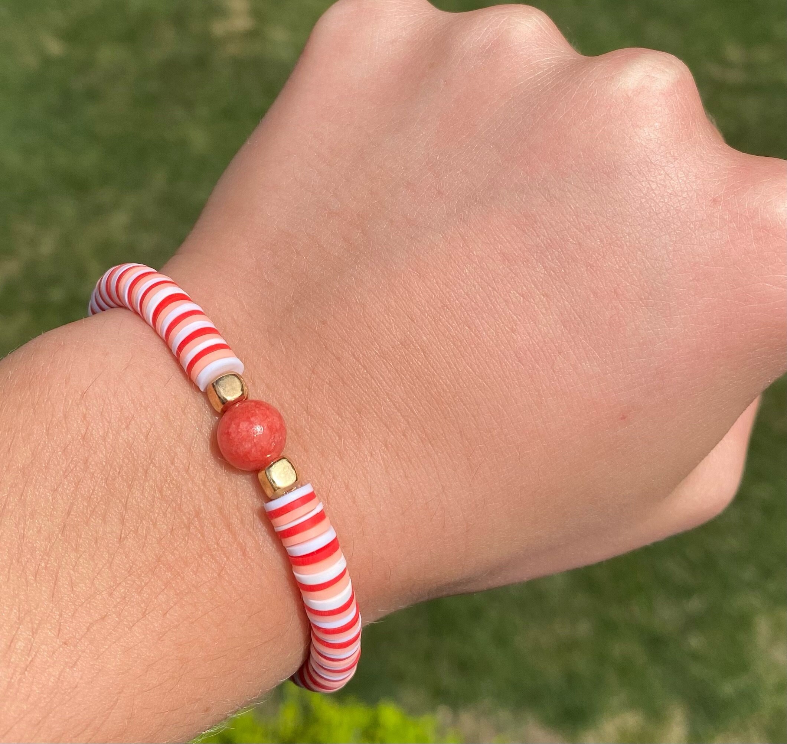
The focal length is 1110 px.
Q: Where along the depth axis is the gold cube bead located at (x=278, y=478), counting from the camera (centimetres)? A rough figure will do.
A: approx. 13 centimetres
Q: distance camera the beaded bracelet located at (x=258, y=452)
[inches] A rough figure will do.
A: approx. 5 inches
